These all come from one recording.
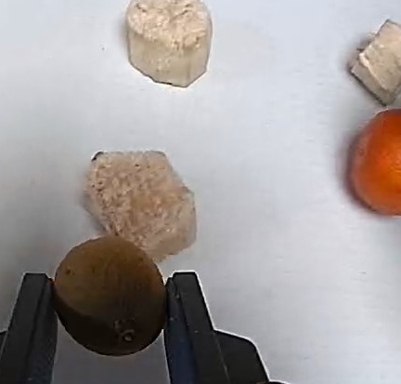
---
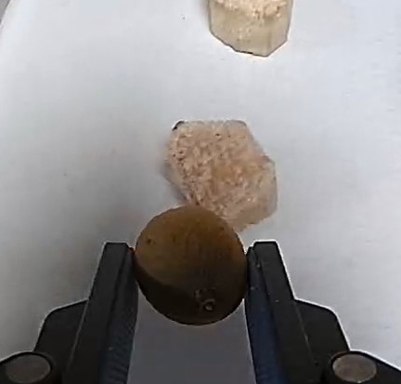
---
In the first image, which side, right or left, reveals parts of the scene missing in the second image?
right
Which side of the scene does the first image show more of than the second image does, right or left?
right
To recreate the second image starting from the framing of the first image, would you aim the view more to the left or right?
left
